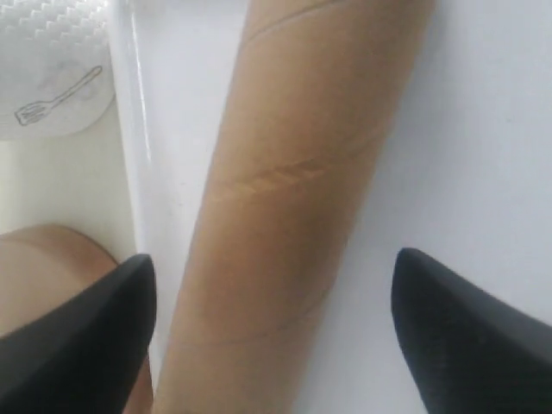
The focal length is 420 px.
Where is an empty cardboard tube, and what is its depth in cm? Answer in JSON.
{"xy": [292, 198], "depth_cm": 11.2}
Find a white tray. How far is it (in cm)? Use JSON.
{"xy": [466, 154], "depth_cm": 13.9}
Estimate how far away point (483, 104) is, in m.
0.14
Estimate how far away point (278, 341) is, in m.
0.12
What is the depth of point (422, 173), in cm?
14.6
